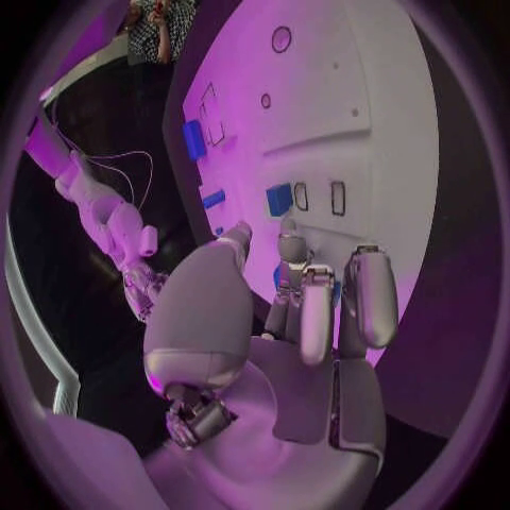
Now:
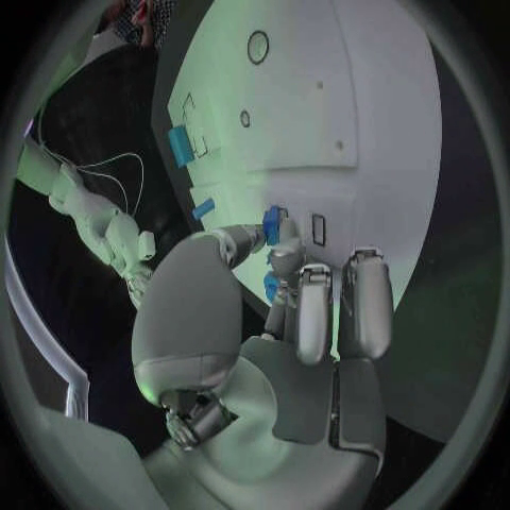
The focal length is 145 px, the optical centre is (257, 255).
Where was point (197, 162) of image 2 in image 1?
[209, 153]
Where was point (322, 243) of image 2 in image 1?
[342, 213]
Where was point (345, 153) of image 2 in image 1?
[360, 118]
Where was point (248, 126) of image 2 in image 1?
[268, 108]
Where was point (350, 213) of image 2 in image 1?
[367, 175]
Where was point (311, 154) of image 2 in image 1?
[329, 124]
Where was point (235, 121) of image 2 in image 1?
[255, 106]
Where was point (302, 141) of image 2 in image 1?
[320, 113]
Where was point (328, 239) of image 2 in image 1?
[348, 207]
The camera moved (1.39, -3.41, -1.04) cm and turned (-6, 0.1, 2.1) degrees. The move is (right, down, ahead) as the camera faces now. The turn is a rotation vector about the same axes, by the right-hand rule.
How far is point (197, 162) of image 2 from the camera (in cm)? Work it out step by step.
In image 1: (209, 153)
Lens distortion: too large to triangulate
Estimated depth ~ 23.3 cm
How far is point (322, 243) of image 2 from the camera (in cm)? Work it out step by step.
In image 1: (342, 213)
Lens distortion: too large to triangulate
Estimated depth ~ 11.5 cm
